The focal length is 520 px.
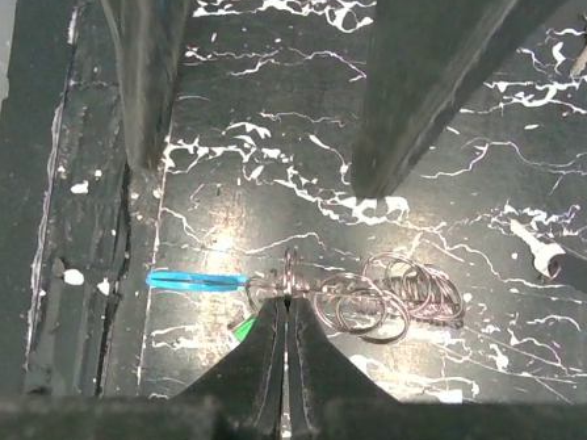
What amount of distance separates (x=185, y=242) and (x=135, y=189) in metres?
0.07

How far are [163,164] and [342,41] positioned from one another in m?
0.18

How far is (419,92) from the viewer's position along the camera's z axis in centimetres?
12.3

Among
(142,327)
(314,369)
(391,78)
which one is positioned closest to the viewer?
(314,369)

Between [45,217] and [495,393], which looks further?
[45,217]

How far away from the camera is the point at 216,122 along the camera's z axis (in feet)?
1.42

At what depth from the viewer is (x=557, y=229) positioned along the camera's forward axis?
0.40 meters

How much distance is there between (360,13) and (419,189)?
0.15 m

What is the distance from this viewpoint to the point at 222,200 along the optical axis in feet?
1.40

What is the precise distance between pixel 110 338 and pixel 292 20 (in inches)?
12.09

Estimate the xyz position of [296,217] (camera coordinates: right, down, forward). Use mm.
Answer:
(2, -2, 420)

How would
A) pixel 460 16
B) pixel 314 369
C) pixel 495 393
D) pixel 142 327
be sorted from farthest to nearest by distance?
1. pixel 142 327
2. pixel 495 393
3. pixel 460 16
4. pixel 314 369

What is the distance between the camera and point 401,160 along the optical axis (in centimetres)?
13.3

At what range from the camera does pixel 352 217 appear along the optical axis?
41.6 centimetres

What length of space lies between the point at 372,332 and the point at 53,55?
360mm

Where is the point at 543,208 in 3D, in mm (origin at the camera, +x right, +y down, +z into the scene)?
(195, -9, 402)

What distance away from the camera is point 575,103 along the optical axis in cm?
40.5

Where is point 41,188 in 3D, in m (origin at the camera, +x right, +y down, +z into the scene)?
(-0.217, -0.027, 0.443)

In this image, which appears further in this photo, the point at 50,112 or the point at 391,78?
the point at 50,112

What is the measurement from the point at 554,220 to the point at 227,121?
273 millimetres

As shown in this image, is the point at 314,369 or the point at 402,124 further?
the point at 402,124

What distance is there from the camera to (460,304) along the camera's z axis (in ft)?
1.32

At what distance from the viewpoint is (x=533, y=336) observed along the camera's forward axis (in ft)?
1.30
